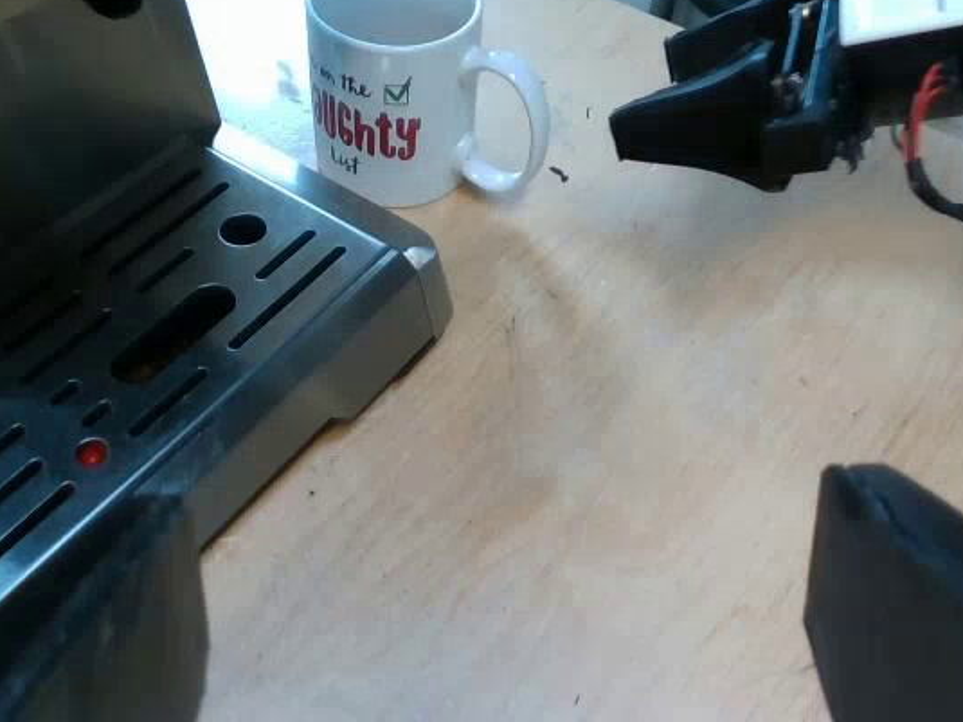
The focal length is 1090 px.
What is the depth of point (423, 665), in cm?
38.2
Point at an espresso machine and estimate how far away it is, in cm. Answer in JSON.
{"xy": [26, 56], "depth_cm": 37.9}
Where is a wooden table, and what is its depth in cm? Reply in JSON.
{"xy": [638, 398], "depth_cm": 46.9}
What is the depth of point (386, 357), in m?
0.437
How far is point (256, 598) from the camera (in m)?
0.395
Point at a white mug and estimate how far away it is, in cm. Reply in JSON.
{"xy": [395, 74], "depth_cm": 47.5}
